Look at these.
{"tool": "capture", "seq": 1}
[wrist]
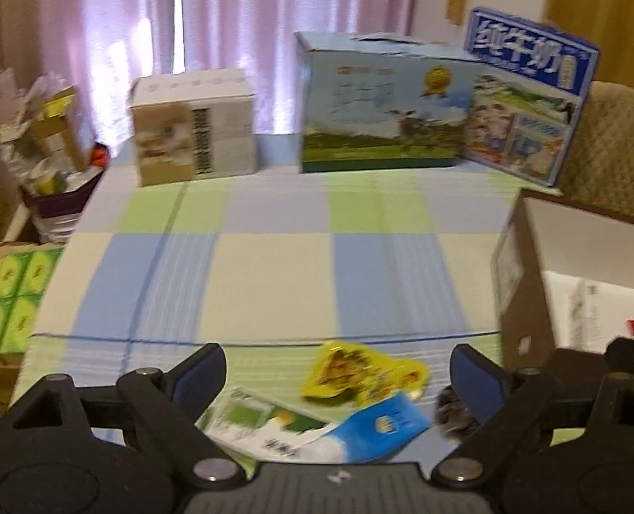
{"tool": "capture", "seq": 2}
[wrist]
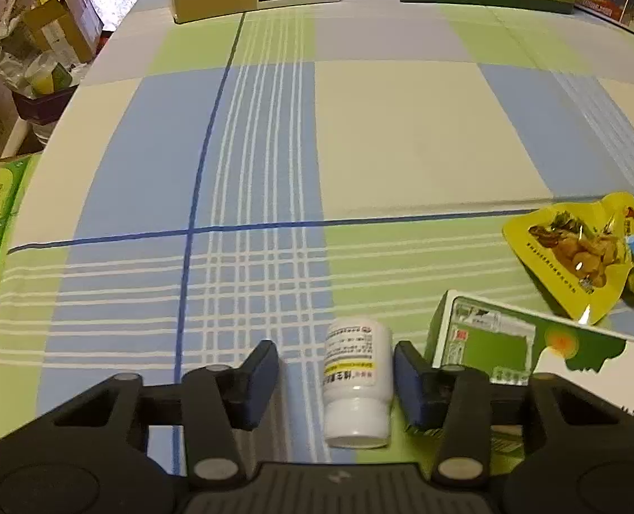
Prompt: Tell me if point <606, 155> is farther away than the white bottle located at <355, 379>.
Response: Yes.

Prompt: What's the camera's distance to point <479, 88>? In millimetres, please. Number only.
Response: 301

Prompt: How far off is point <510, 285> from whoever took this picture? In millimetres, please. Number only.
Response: 198

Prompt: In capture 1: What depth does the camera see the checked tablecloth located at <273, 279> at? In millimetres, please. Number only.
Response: 479

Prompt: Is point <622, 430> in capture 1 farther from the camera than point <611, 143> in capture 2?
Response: No.

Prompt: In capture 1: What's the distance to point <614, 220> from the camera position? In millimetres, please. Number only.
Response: 434

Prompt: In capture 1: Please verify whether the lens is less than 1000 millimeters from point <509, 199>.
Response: Yes.

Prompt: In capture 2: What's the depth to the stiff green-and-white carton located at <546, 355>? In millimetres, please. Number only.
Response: 142

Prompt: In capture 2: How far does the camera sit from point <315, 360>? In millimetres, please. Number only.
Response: 177

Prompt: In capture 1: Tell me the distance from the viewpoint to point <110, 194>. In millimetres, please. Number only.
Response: 575

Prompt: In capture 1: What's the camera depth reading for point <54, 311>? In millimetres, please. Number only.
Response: 410

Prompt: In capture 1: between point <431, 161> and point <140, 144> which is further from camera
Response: point <431, 161>

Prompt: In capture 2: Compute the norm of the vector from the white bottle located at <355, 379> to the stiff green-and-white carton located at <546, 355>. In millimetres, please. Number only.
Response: 76

